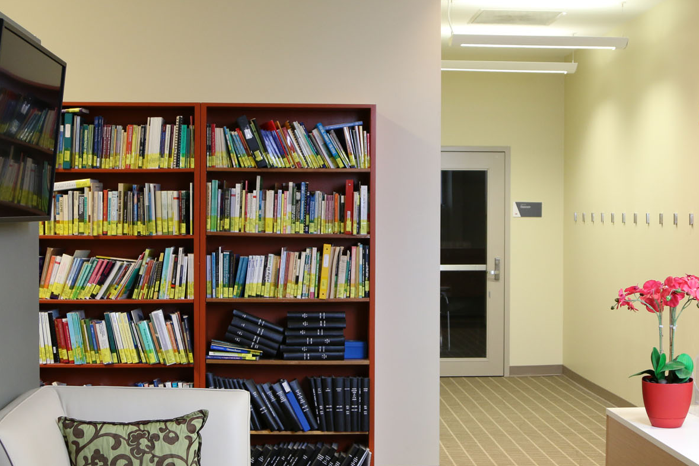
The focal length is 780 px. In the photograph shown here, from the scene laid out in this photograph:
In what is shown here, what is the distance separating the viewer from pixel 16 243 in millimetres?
2871

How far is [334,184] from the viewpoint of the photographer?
4.86 meters

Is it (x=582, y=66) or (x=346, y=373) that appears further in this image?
(x=582, y=66)

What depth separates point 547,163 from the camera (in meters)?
8.42

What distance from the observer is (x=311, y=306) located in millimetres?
4779

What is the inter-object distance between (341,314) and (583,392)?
3.88 meters

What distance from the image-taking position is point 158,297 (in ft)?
15.1

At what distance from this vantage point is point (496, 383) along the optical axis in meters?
8.06

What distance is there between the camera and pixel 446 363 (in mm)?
8418

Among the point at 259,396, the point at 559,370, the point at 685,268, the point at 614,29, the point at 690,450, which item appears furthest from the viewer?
the point at 559,370

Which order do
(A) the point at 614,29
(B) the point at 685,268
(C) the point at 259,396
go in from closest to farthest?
(C) the point at 259,396 → (B) the point at 685,268 → (A) the point at 614,29

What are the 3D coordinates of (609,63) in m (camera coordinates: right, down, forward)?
(2.39, -1.55, 7.05)

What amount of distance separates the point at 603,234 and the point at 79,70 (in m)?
4.75

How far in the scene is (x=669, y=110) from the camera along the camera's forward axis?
5777mm

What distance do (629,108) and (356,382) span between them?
365cm

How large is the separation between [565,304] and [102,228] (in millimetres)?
5401

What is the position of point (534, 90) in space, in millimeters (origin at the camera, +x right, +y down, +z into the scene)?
(2015, -1551, 8391)

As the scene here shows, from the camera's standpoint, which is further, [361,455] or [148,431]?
[361,455]

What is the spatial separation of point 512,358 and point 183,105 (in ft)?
17.0

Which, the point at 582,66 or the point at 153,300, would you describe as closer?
the point at 153,300

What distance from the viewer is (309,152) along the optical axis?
4586 millimetres

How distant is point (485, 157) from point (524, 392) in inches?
99.3

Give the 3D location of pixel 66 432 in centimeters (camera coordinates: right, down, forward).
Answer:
(-98, 69, 277)
